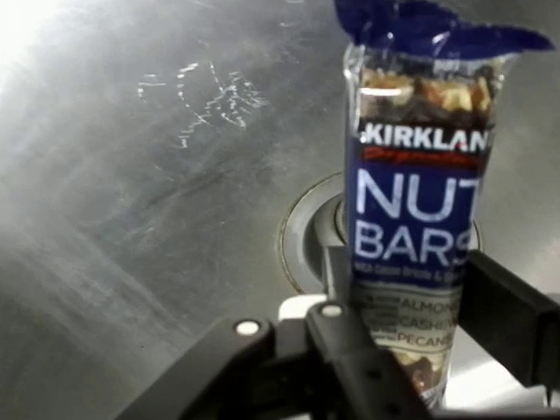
1. Compare the depth of the round drain seen at (308, 234) and the Kirkland nut bar seen at (411, 203). Which is farther?
1. the round drain
2. the Kirkland nut bar
1
2. what depth is the spot at pixel (349, 275) at
1. 31.8 centimetres
2. 14.6 centimetres
2
3. Looking at this photo, what's the depth of the spot at pixel (30, 278)?
1. 34.6 centimetres
2. 68.9 centimetres
1
4. Range to the spot at pixel (313, 224)?
1. 33.2 centimetres
2. 20.1 centimetres
3. 90.3 centimetres
4. 54.8 centimetres
1
